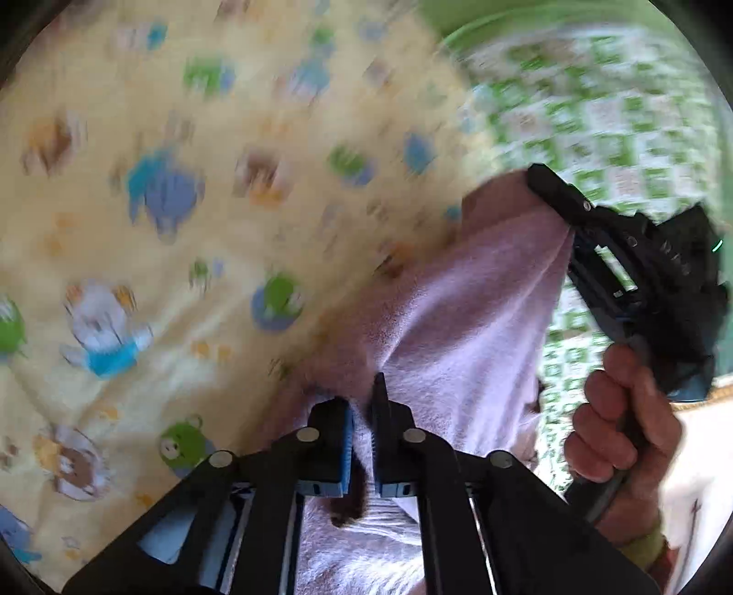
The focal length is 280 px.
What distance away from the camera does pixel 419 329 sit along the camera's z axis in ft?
0.416

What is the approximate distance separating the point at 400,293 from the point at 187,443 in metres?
0.108

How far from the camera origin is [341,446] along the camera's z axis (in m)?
0.076

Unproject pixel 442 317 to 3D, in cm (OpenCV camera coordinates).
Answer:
(3.9, 0.4, 13.0)

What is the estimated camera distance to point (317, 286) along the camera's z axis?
126 millimetres

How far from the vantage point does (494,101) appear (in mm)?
226

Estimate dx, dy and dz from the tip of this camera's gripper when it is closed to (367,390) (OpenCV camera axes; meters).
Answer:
(0.003, -0.004, -0.029)

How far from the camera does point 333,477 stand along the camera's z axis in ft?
0.211

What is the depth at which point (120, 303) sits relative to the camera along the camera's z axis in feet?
0.231

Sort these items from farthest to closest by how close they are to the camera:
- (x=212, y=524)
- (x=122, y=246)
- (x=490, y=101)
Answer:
(x=490, y=101)
(x=122, y=246)
(x=212, y=524)

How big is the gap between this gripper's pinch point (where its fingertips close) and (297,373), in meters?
0.035

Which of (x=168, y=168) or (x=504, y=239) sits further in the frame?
(x=504, y=239)

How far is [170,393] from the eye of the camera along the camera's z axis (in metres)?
0.082

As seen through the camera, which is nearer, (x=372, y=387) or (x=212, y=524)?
(x=212, y=524)

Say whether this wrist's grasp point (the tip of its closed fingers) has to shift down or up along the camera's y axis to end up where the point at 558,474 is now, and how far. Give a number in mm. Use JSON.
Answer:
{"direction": "down", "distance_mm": 451}

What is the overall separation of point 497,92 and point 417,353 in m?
0.305

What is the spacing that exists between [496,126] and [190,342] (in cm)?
34.6

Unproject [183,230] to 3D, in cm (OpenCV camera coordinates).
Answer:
(-6.5, -2.9, 8.6)

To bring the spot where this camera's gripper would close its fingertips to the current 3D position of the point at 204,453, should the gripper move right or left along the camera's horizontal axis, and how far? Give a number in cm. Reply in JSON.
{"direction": "left", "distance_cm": 6.1}

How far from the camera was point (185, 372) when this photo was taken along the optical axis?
0.286 feet

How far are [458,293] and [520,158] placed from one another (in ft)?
0.821

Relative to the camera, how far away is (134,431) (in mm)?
69

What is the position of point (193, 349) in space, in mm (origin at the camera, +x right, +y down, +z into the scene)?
(-61, 15, 90)

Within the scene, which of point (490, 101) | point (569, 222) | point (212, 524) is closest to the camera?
point (212, 524)

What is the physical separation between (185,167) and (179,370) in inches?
3.04

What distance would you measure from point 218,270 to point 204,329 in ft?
0.075
